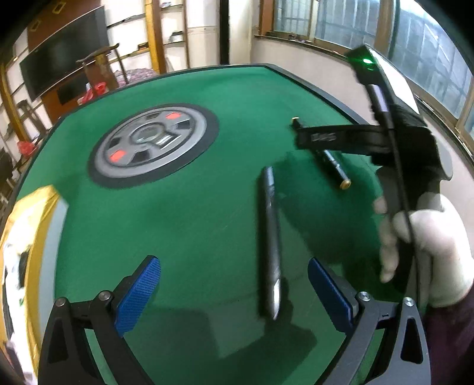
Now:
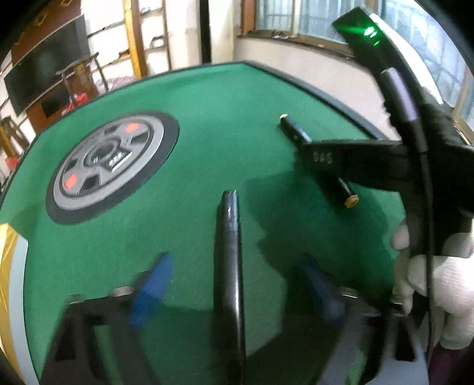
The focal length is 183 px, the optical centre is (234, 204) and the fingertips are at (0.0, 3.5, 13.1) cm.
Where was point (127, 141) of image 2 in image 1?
[172, 126]
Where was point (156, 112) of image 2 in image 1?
[192, 105]
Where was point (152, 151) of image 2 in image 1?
[199, 137]
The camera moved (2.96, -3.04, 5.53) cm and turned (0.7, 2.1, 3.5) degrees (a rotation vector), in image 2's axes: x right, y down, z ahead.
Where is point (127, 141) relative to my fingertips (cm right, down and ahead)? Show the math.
Match in image 1: (172, 126)
Lens distortion: too large to triangulate
Estimated depth: about 21.5 cm
Right of the camera: about -15.0 cm
Down from the camera: about -8.8 cm
From the fingertips = (right, down, depth) - fingertips = (-15.0, -8.8, 21.5) - (0.0, 3.5, 13.1) = (-15.0, -12.3, 8.4) cm
If I closed now, would that point be between the fingertips? no
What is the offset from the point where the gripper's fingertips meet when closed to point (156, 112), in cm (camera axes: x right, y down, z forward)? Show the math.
Match in image 1: (192, 105)
Lens distortion: too large to triangulate
Estimated depth: about 26.4 cm
Right of the camera: about -13.3 cm
Down from the camera: about -15.7 cm
From the fingertips = (right, down, depth) - fingertips = (-13.3, -15.7, 26.4) - (0.0, 3.5, 13.1) = (-13.3, -19.2, 13.3) cm
If I closed now, would that point be between the fingertips? no
